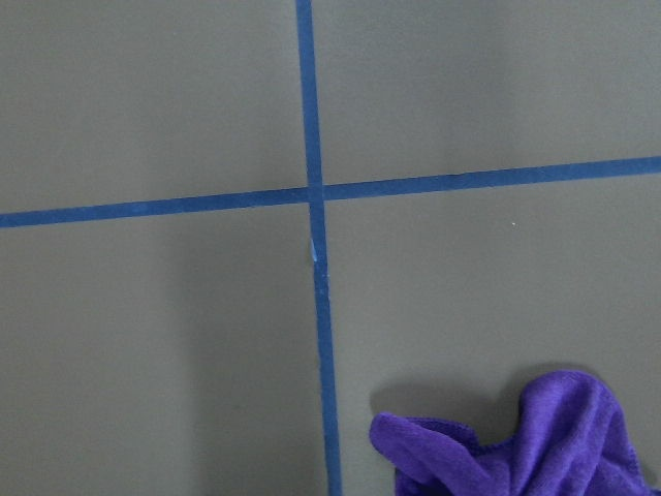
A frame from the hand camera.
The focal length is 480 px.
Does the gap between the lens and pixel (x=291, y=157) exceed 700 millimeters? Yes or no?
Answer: No.
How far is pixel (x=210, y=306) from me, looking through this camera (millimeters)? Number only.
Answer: 324
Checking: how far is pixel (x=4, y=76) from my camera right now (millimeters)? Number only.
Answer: 331
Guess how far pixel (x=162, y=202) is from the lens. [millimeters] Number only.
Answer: 323
